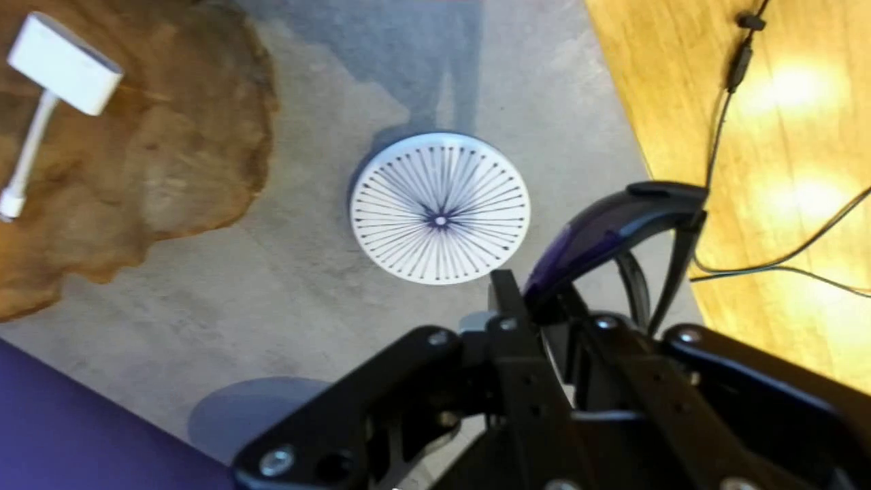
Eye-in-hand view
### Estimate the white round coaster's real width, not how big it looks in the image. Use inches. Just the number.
4.0

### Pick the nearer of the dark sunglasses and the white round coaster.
dark sunglasses

